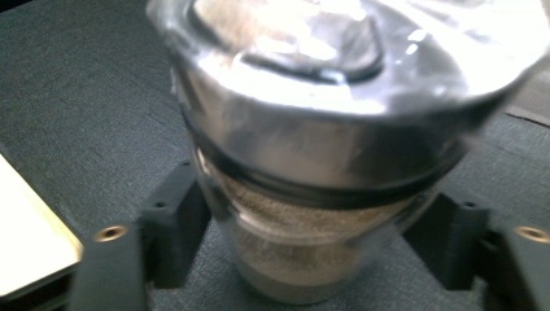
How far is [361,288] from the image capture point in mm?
150

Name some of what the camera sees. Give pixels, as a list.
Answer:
- jar (310, 175)
